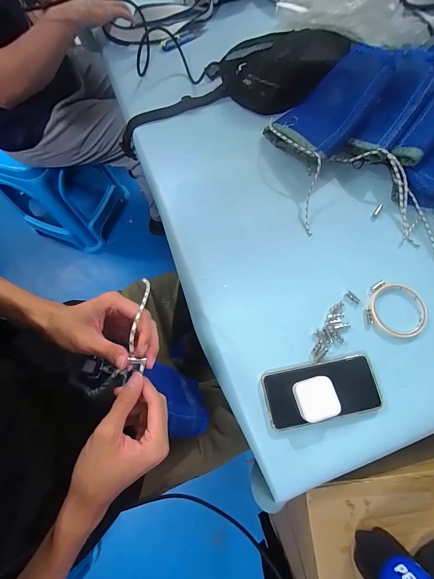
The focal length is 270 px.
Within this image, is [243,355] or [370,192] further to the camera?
[370,192]

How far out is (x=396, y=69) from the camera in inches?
18.89

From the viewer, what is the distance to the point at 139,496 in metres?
0.440

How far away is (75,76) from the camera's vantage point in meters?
0.784

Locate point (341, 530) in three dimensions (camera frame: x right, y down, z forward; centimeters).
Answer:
(17.7, 34.2, 38.9)

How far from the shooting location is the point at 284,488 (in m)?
0.376

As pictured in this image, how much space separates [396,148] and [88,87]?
893mm

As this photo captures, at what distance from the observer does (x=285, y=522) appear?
700 millimetres

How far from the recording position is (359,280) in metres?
0.455

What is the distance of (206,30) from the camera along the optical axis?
0.621 m

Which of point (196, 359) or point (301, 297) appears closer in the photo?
point (301, 297)

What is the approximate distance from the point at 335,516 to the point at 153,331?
37.6 centimetres

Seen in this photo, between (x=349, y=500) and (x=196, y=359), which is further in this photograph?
(x=196, y=359)

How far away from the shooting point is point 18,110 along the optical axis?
2.110ft

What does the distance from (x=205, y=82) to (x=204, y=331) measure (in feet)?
1.682

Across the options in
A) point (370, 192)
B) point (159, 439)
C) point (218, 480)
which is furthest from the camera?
point (218, 480)

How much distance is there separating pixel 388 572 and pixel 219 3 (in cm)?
106.5

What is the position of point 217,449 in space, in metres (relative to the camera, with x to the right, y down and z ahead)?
(0.001, 0.276, 0.474)

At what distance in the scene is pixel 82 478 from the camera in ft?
0.859

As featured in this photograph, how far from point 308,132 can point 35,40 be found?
53.0 centimetres

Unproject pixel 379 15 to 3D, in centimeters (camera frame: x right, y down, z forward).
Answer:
(31.0, -52.4, 52.3)

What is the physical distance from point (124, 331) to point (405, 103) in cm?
60.1

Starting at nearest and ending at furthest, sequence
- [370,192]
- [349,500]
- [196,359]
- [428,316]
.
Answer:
1. [349,500]
2. [428,316]
3. [370,192]
4. [196,359]
